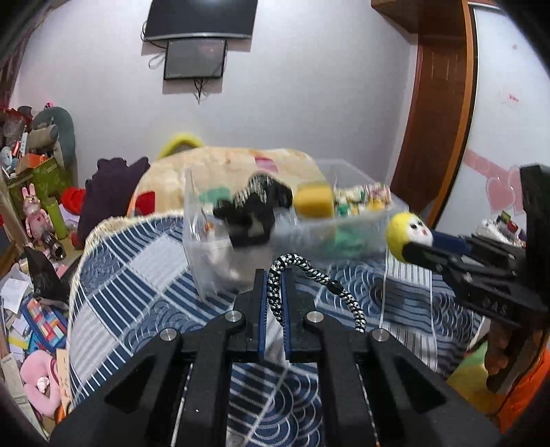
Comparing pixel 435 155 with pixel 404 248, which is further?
pixel 435 155

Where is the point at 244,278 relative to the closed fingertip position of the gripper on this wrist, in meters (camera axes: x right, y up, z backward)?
(-0.029, -0.019, -0.067)

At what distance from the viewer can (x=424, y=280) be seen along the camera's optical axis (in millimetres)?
208

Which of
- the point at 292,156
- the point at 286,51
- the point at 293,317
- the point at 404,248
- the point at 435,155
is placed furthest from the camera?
the point at 435,155

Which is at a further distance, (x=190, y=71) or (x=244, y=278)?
(x=190, y=71)

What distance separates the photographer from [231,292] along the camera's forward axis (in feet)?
0.66

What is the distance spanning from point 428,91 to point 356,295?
2.23 metres

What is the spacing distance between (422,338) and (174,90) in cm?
156.1

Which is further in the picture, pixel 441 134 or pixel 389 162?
pixel 389 162

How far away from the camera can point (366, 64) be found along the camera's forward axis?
1291 millimetres

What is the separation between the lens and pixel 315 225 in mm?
181

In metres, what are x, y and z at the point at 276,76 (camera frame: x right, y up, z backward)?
(0.007, 1.013, -1.213)

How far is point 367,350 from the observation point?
0.206 ft

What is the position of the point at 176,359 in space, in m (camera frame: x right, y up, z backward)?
(-0.035, -0.049, -0.058)

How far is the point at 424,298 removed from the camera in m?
0.19

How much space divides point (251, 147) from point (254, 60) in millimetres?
657

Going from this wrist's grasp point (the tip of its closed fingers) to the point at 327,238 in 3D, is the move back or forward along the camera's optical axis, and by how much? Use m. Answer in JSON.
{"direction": "forward", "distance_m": 0.067}

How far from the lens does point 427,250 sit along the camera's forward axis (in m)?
0.14

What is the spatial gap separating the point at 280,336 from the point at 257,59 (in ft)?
4.99

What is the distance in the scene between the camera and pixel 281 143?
1530mm

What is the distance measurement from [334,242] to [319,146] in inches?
63.36

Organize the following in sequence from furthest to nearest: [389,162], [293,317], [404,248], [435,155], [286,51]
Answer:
[389,162] → [435,155] → [286,51] → [404,248] → [293,317]

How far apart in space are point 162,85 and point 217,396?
1.53 metres

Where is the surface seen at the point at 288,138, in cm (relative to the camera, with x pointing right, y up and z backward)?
(10.5, 64.2, -152.9)

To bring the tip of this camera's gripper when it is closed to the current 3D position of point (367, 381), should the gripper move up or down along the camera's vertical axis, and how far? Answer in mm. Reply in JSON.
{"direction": "down", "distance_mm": 23}

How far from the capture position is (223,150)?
0.76m

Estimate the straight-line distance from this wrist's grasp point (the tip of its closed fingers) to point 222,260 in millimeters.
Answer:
59
